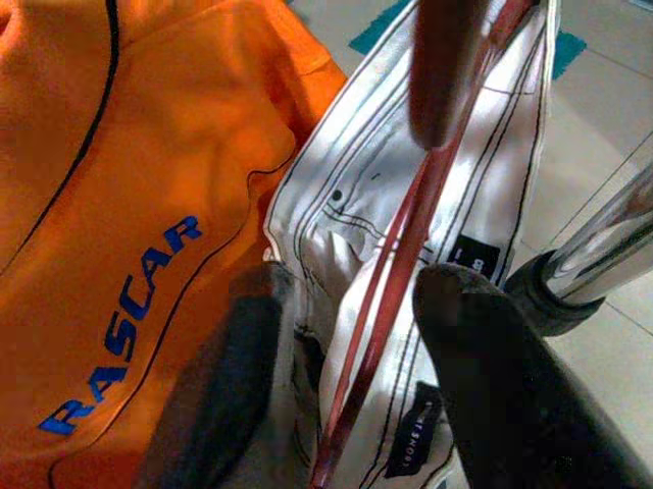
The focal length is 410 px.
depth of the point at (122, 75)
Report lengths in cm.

19.1 cm

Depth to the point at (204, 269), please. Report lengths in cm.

28.8 cm

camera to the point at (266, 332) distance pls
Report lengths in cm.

6.7 cm

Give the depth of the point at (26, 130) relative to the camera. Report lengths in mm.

155 mm

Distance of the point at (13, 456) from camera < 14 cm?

No

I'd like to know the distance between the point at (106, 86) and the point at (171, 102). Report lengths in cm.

4.0 cm

